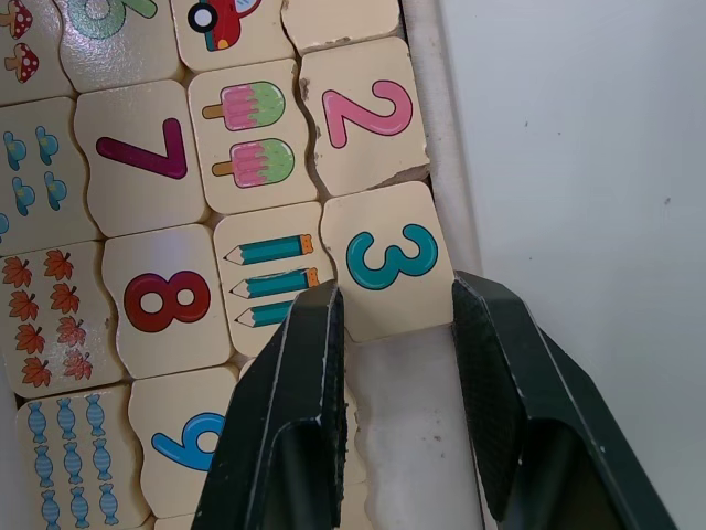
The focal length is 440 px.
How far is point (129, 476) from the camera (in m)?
0.11
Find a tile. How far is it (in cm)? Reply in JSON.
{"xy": [364, 107], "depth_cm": 10.8}
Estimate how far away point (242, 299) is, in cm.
10.9
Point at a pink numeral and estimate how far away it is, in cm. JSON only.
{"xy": [339, 109], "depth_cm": 10.7}
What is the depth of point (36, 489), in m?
0.11
